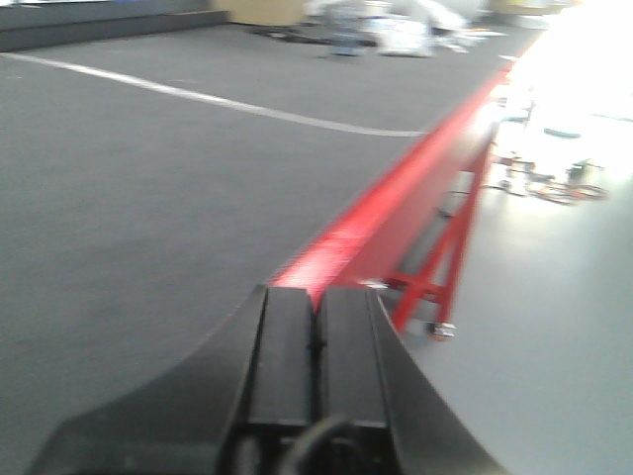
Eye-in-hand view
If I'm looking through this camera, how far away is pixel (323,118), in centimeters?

75.0 centimeters

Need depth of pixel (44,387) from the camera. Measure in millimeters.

262 millimeters

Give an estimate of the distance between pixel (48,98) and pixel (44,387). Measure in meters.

0.624 meters

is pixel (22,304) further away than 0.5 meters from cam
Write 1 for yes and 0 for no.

0

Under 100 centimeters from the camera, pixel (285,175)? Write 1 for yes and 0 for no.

1

